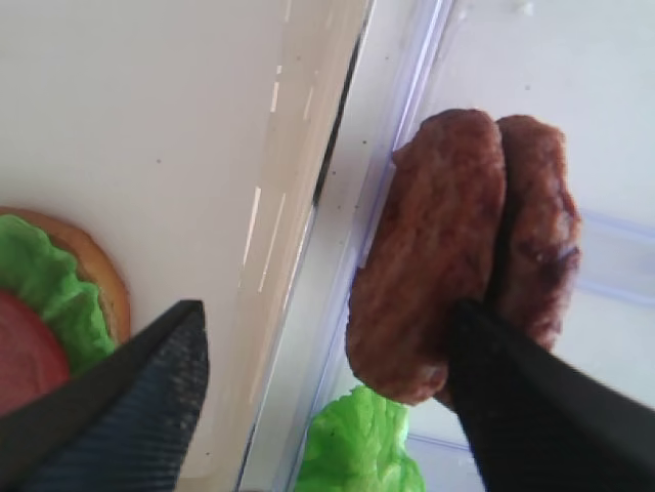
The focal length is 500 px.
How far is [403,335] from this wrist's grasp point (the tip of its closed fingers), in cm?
1.9

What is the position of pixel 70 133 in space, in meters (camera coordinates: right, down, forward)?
(-0.100, -0.037, 0.193)

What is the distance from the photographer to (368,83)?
19.0cm

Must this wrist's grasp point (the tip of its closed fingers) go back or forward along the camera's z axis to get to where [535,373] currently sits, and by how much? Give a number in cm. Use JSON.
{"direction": "back", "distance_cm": 3.9}

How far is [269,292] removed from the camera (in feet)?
0.710

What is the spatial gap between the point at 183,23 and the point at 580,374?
6.53 inches

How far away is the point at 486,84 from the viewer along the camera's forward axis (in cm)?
19.0

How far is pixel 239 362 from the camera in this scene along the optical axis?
0.228 metres

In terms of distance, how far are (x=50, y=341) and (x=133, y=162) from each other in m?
0.076

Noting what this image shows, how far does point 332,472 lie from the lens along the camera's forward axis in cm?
23.2

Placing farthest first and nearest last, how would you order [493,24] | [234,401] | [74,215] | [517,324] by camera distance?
[234,401] → [74,215] → [493,24] → [517,324]

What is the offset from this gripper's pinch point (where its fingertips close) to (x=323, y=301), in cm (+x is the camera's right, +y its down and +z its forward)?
(-0.2, 0.7, 9.8)

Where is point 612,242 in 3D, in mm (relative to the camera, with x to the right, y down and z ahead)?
(117, 5, 209)

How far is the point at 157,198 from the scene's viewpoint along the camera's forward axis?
0.662 ft

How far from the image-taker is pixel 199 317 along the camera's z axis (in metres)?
0.112

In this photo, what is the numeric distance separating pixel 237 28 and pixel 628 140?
0.154 m

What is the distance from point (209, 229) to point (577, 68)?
6.09 inches

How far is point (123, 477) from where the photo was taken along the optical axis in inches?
2.98

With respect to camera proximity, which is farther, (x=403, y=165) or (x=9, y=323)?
(x=9, y=323)

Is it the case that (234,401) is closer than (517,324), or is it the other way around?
(517,324)

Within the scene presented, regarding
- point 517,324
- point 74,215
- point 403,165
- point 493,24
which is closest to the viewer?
point 517,324

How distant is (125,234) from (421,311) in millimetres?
138

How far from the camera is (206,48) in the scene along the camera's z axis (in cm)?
18.3

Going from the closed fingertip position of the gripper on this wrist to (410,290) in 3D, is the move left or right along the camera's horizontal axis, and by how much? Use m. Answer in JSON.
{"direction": "right", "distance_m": 0.020}

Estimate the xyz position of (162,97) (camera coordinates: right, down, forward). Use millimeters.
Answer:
(-63, -49, 189)

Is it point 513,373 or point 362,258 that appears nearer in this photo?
point 513,373

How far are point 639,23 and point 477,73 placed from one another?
5.8cm
